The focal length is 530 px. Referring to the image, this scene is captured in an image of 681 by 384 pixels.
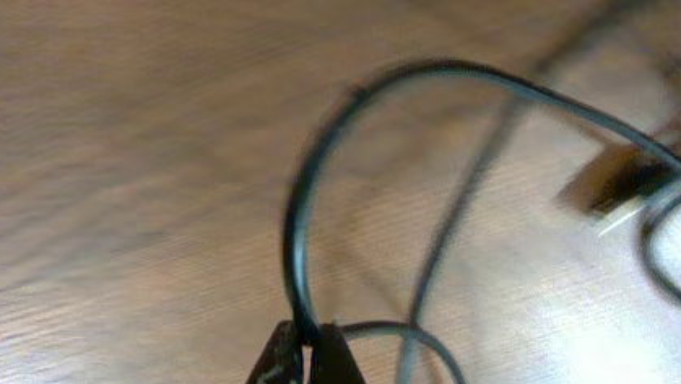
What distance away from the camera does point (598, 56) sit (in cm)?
16.9

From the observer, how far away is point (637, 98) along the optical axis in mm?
176

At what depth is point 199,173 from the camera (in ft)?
0.522

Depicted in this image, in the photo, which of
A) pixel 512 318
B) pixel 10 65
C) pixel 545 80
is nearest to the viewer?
pixel 10 65

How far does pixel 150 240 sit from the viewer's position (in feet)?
0.534

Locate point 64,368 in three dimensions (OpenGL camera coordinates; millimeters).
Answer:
(-90, -57, -170)

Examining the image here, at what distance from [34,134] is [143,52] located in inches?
1.56

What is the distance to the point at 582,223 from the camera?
7.31 inches

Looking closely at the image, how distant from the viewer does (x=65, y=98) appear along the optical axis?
147 mm

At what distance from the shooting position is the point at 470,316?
189 millimetres

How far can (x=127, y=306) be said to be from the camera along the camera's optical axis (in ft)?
0.550

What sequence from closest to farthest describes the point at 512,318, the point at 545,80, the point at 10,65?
the point at 10,65
the point at 545,80
the point at 512,318

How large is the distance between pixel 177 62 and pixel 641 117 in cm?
15.0

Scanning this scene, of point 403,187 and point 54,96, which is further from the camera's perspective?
point 403,187

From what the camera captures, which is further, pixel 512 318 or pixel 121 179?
pixel 512 318

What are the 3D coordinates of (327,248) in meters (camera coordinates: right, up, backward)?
(-0.004, -0.018, -0.173)

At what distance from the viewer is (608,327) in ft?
0.656

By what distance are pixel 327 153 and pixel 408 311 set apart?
0.206ft

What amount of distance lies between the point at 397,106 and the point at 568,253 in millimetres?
82

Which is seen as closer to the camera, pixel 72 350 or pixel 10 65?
pixel 10 65

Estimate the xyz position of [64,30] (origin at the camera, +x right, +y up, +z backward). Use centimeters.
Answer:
(-7.7, 4.5, -14.2)

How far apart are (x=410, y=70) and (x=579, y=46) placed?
0.182 ft

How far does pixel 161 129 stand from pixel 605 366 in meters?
0.181
